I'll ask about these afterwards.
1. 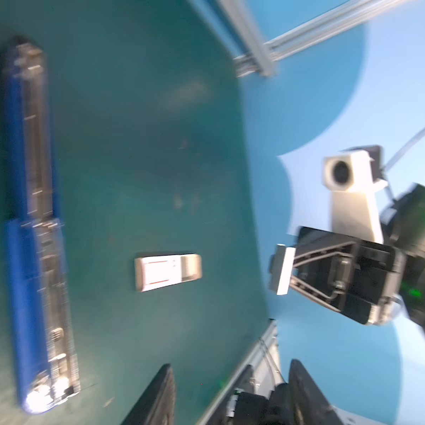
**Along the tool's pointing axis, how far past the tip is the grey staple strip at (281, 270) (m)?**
0.090 m

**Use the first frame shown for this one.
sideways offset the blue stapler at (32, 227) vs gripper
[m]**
Left by 0.155 m

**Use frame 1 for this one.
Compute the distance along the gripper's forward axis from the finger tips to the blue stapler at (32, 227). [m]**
0.111 m

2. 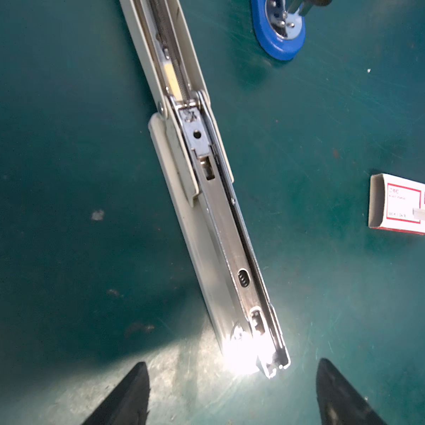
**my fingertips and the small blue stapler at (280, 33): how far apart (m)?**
0.184 m

